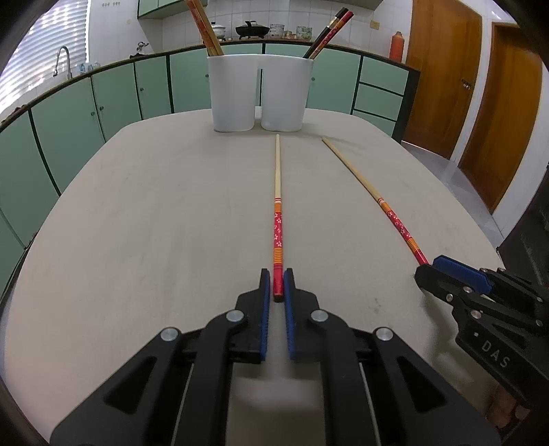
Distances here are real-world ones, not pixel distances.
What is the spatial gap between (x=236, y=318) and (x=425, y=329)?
12.3cm

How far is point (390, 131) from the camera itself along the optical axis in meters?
1.407

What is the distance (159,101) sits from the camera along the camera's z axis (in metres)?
1.483

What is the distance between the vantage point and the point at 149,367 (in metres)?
0.049

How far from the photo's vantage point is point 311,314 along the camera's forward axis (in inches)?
3.06

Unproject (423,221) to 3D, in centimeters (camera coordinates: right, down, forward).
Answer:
(15.1, -0.3, 17.7)

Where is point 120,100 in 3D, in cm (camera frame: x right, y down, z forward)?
(-115.3, -92.6, 102.9)

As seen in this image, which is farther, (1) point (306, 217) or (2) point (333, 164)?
(2) point (333, 164)

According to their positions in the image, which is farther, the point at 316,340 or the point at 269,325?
the point at 269,325

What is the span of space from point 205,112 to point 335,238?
0.386m

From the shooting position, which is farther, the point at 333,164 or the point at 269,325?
the point at 333,164

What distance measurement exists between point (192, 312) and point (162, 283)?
3.0 cm

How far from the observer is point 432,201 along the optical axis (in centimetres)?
20.5

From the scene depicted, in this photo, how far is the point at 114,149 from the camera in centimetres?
26.8

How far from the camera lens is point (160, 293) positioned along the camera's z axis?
0.114m

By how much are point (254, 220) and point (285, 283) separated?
2.75 inches

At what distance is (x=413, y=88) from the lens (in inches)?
42.76

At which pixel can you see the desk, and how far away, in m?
(136, 240), 0.142 m
